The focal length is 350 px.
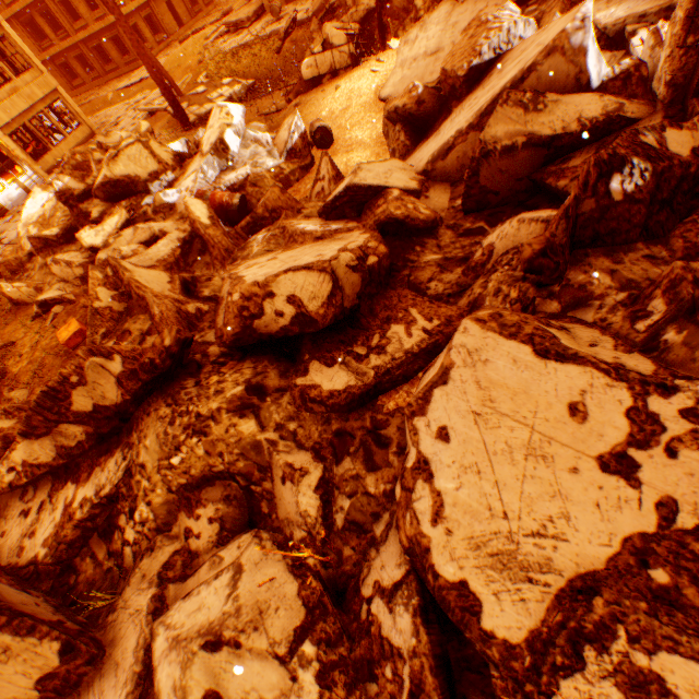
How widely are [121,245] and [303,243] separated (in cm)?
424

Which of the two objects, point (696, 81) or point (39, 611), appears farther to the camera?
point (696, 81)

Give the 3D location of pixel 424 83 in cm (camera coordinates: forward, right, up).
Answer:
(830, 178, 631)

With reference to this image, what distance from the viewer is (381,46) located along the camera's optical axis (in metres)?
12.0

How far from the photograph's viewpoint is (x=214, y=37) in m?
23.8

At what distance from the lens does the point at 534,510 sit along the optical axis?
196 centimetres

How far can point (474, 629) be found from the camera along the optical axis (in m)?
1.92

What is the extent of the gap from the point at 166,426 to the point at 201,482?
1.92 feet

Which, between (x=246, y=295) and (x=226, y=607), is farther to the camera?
(x=246, y=295)

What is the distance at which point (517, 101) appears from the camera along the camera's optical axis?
12.6 ft

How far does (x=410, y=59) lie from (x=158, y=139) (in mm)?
12620

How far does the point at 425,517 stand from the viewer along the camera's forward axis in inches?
85.4

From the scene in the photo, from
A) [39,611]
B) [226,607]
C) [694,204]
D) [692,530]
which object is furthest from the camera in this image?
[694,204]

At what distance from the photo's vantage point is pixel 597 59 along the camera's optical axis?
4.10 metres

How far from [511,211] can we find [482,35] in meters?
3.44

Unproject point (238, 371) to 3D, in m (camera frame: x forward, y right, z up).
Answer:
(3.39, -1.08, -0.22)

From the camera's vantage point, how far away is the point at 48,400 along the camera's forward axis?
120 inches

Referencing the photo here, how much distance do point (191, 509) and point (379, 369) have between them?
2075 millimetres

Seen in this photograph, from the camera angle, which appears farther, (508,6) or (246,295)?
(508,6)

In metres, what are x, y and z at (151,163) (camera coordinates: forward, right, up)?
(8.41, -4.77, 4.48)

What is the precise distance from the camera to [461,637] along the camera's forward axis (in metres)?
2.14

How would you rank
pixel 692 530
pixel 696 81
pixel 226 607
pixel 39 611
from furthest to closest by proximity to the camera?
1. pixel 696 81
2. pixel 39 611
3. pixel 226 607
4. pixel 692 530

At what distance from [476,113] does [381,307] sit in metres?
3.27
